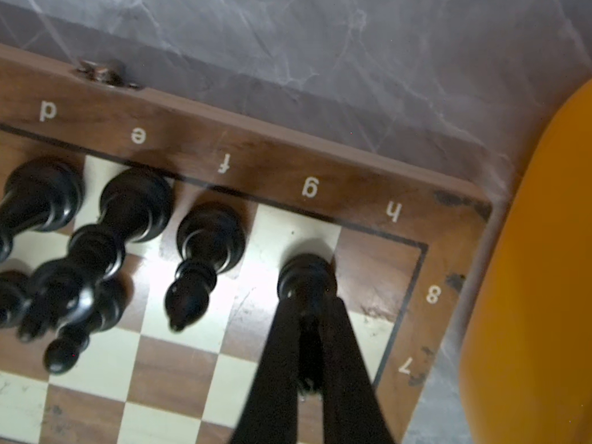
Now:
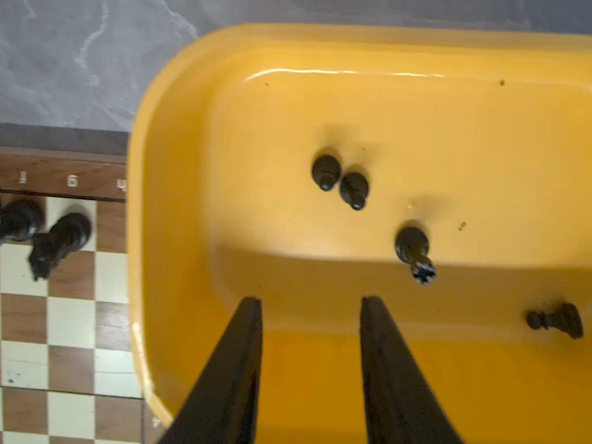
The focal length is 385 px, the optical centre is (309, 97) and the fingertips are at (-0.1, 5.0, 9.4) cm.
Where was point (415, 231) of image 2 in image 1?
out of view
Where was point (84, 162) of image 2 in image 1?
[337, 160]
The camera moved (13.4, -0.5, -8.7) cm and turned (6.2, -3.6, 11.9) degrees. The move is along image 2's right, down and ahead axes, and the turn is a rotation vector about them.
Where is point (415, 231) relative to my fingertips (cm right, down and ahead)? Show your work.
In image 1: out of view, so can't triangulate
Depth: about 20.3 cm
Right of the camera: about 5.6 cm
Down from the camera: about 6.6 cm
From the fingertips = (right, down, depth) - fingertips = (5.6, 6.6, 20.3) - (-0.1, 5.0, 9.4) = (5.7, 1.6, 10.9) cm
Is that point where the fingertips would close? no
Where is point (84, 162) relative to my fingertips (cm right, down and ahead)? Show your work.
In image 1: (337, 160)
Lens distortion: small
Corrected for the turn = (337, 160) rotated by (-6.2, 3.6, -11.9) degrees = (379, 194)
Shift in x = 379 - 84 = 295 px
Pixels from centre = 379 - 309 = 70 px
Depth = (focal length * move right - pixels from centre * move ahead) / shift = (385 * 13.4 - 70 * (-8.7)) / 295 = (5159 - (-609)) / 295 = 5768 / 295 = 19.6 cm
Right of the camera: about -11.5 cm
Down from the camera: about 3.1 cm
From the fingertips = (right, down, depth) - fingertips = (-11.5, 3.1, 19.6) - (-0.1, 5.0, 9.4) = (-11.4, -1.9, 10.2) cm
Is that point where the fingertips would close? no
